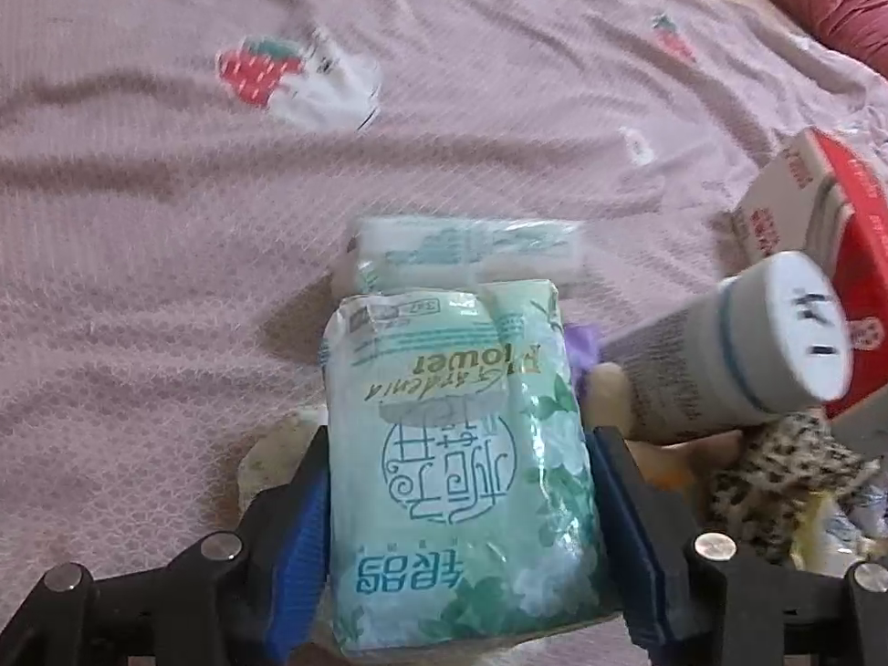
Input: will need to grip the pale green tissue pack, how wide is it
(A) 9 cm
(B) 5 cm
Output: (B) 5 cm
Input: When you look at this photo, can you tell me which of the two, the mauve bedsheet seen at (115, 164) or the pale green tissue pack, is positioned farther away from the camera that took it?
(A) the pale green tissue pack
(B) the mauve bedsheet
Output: (B) the mauve bedsheet
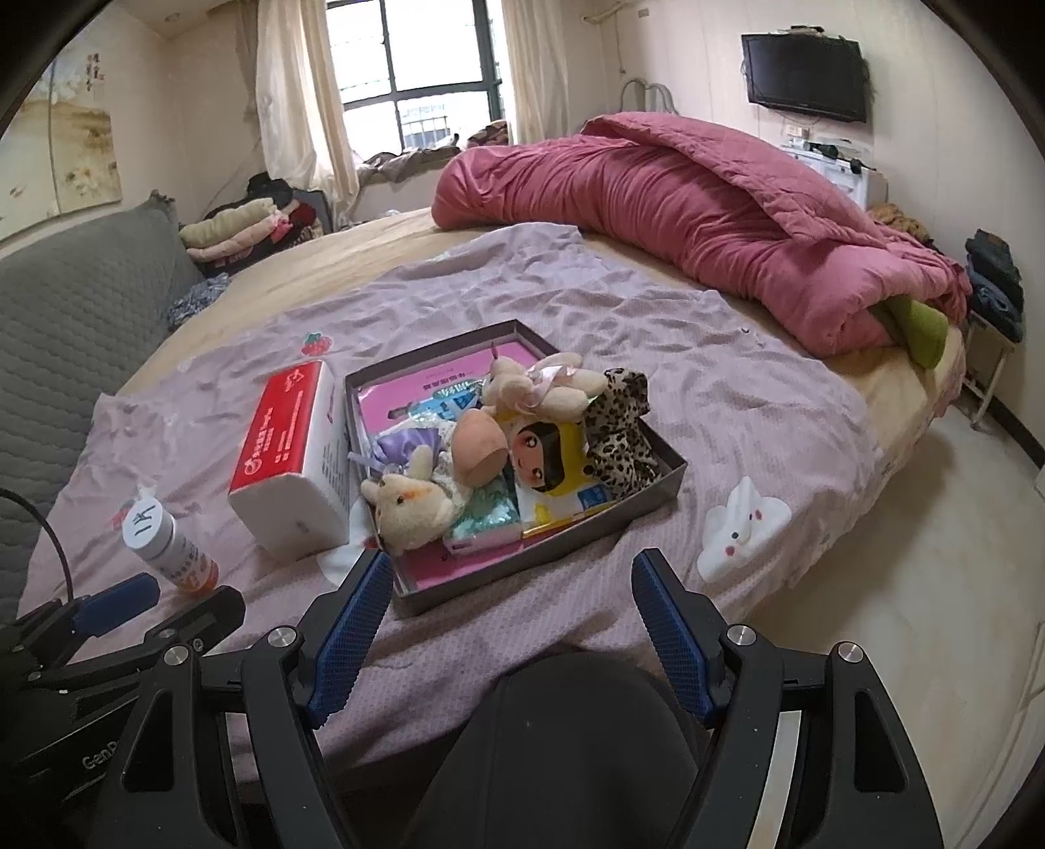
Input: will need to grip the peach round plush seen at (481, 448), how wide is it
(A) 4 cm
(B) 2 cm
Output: (A) 4 cm
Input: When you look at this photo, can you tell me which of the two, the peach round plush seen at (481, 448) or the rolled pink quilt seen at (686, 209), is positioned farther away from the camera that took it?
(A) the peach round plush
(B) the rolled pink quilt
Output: (B) the rolled pink quilt
